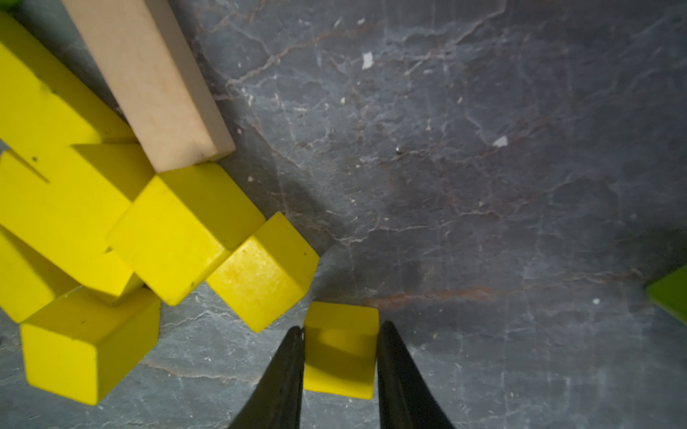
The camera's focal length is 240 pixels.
Operator: Range to the small yellow block?
Options: 9 centimeters | 16 centimeters
Robot: 9 centimeters
